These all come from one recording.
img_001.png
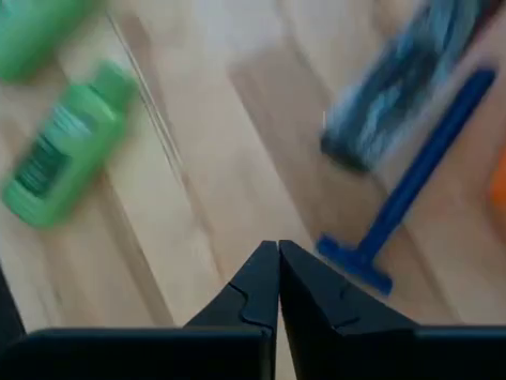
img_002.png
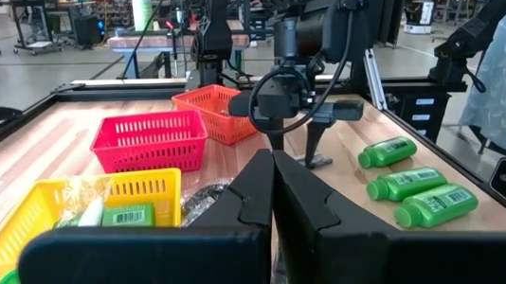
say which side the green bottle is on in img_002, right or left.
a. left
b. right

b

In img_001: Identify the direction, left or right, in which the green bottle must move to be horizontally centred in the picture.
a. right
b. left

a

